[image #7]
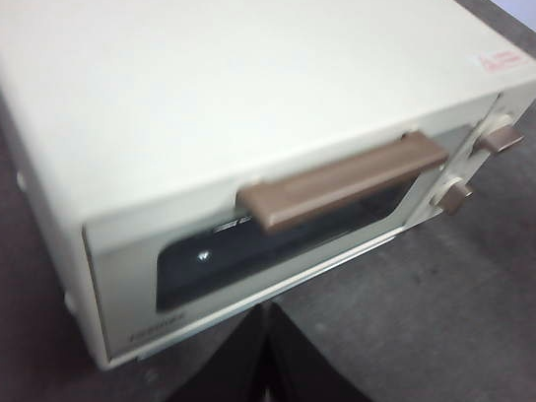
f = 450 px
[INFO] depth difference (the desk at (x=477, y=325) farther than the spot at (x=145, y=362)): 83 millimeters
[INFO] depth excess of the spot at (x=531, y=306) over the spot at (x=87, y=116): 240 millimeters
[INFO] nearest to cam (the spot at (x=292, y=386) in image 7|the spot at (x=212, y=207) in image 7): the spot at (x=292, y=386) in image 7
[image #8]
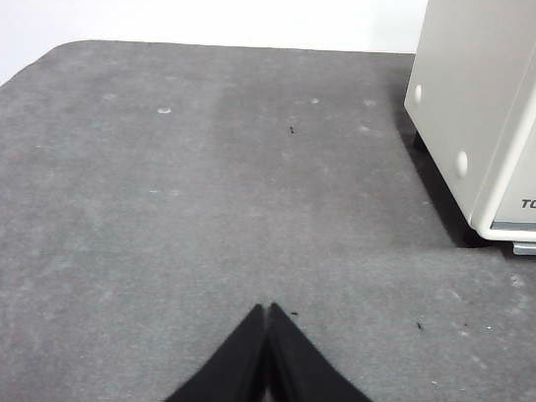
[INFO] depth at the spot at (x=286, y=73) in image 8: 602 millimeters
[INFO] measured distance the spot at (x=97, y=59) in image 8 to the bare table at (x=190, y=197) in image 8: 364 millimeters
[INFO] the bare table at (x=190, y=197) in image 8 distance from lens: 360 millimeters
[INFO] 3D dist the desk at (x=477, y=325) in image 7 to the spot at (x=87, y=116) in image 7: 391 millimeters
